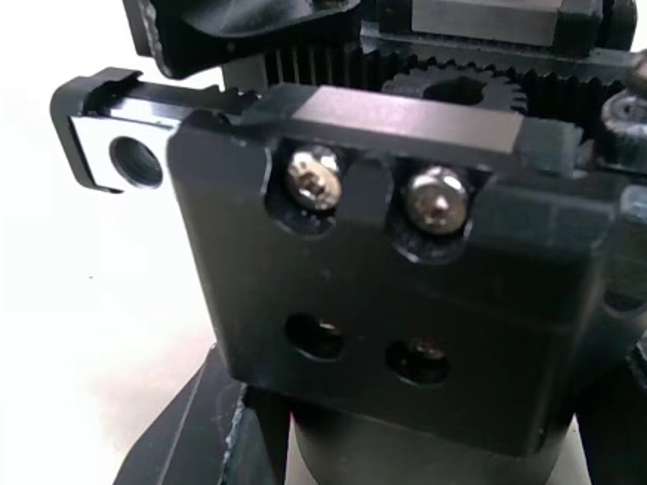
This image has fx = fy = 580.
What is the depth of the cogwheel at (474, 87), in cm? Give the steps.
Actual size ≈ 1.4 cm
Edge pixels: (396, 76), (525, 95)
Size in the image = √((525 − 396)² + (95 − 76)²) = 130 px
Depth = focal length × actual size ÷ size in the image = 580 × 1.4 ÷ 130 = 6.2 cm
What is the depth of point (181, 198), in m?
0.052
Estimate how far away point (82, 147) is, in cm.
6.6
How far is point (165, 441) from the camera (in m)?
0.064
